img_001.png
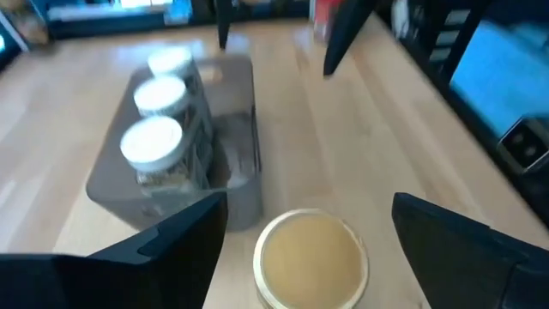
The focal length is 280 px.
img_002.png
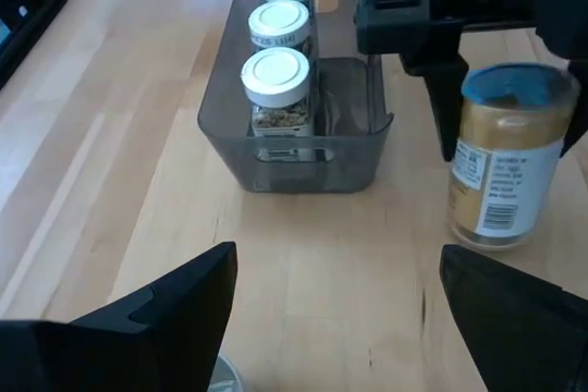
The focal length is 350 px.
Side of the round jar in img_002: right.
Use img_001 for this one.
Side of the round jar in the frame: left.
